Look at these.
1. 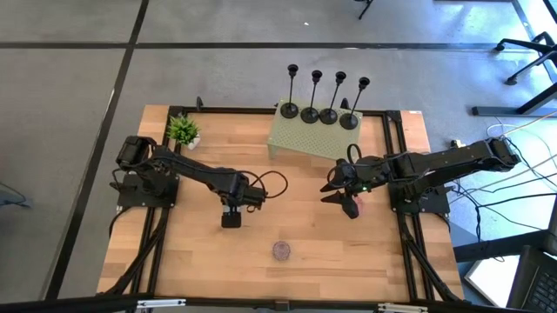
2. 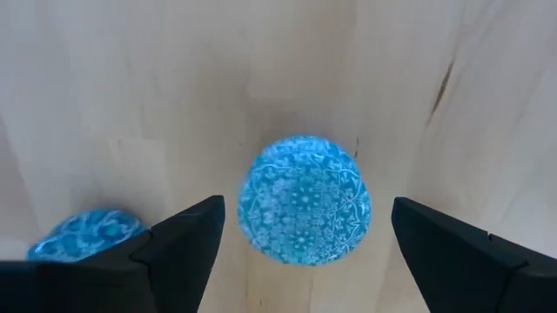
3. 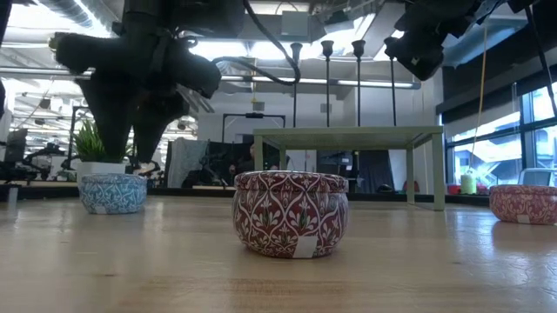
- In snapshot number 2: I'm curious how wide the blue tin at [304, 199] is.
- Around 0.053 m
